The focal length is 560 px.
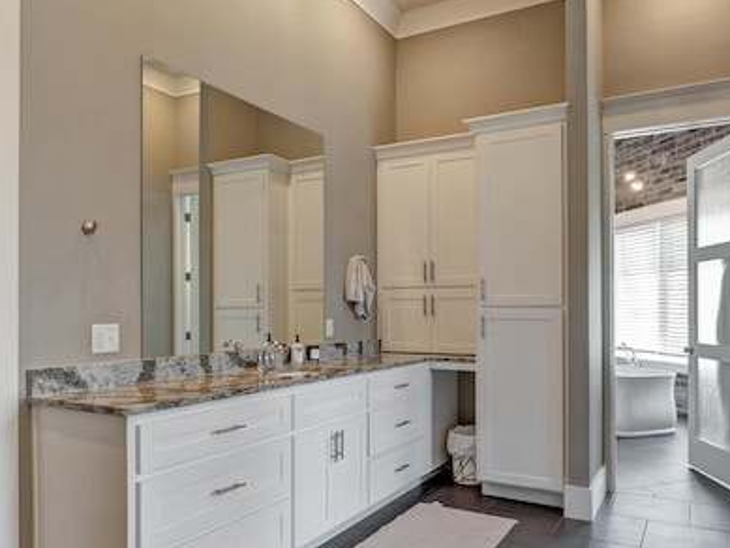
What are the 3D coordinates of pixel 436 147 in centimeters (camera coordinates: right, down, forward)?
(54, -93, 419)

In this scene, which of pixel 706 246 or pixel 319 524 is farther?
pixel 706 246

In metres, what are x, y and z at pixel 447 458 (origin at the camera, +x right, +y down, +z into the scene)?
(0.61, 1.36, 4.02)

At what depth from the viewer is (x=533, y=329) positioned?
343cm

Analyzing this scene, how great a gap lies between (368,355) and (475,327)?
0.81 metres

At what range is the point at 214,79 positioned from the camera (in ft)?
10.1

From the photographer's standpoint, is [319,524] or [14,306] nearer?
[14,306]

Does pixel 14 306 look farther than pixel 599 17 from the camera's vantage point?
No

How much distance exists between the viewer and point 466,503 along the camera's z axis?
11.3ft

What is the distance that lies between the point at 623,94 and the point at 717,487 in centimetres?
276

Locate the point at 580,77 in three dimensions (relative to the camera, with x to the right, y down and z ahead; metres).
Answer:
(1.30, -1.17, 3.35)

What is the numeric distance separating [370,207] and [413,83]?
116 centimetres

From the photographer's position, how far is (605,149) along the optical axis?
370 cm

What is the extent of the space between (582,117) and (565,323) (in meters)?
1.24

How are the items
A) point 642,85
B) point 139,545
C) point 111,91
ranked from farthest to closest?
point 642,85
point 111,91
point 139,545

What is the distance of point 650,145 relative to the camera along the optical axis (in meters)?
6.17

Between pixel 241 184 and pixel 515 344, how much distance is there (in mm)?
1900

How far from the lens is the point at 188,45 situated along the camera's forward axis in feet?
9.60

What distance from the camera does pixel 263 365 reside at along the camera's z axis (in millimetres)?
3238

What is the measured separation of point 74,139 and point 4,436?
117 centimetres

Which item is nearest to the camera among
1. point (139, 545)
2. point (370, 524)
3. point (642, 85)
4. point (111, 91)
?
point (139, 545)

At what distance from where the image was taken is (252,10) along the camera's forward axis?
333cm

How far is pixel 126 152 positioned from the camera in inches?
102
